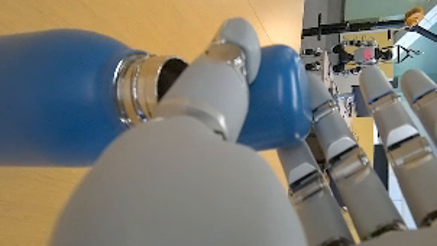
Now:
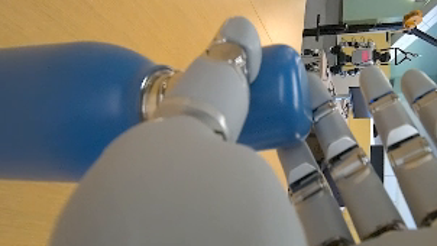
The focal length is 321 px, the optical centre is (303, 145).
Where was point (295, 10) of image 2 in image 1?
[294, 11]
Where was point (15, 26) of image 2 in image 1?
[7, 23]
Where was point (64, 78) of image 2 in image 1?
[41, 61]
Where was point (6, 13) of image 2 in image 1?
out of view
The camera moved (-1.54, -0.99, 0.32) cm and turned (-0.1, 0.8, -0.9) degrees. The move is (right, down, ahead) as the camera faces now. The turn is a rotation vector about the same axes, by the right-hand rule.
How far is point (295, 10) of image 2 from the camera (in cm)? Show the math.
Match in image 1: (294, 11)
Lens distortion: small, but non-square pixels can throw off triangulation
Depth ≈ 116.9 cm
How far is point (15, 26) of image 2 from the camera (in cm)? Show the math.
Match in image 1: (7, 23)
Lens distortion: small, but non-square pixels can throw off triangulation
Depth ≈ 28.0 cm
